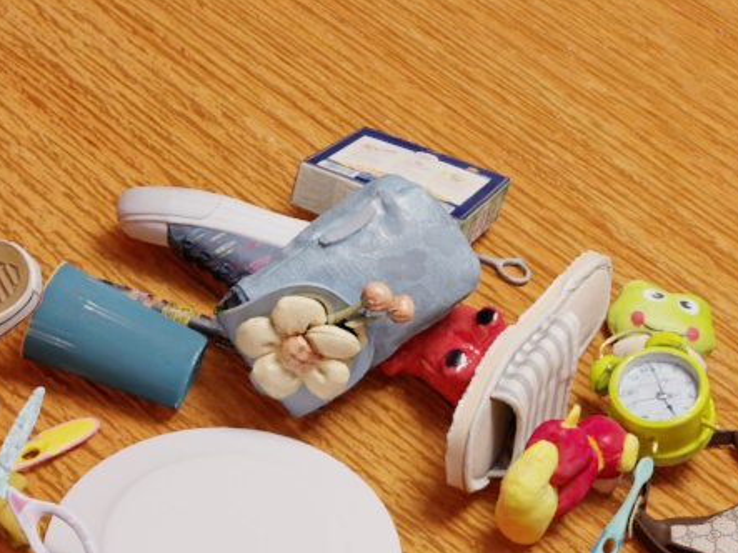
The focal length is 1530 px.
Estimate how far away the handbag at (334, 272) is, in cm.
112.3
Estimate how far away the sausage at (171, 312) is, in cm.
118.6
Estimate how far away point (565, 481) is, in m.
1.081
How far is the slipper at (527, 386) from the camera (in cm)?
116.8
